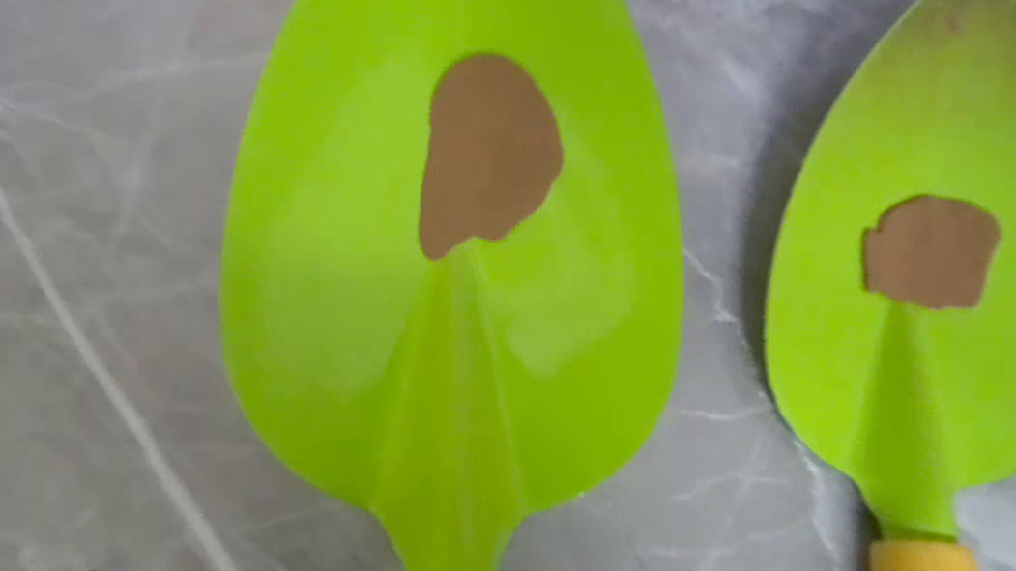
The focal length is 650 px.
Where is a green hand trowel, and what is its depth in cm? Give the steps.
Position in the image: (451, 240)
Edge pixels: (229, 372), (674, 372)
Span in the image = 674 - 229 = 445 px
True span ≈ 7.0 cm
Depth = focal length · true span / span in the image = 650 · 7.0 / 445 = 10.2 cm
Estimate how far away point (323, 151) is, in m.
0.10
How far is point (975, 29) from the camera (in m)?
0.13
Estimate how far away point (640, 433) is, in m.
0.10
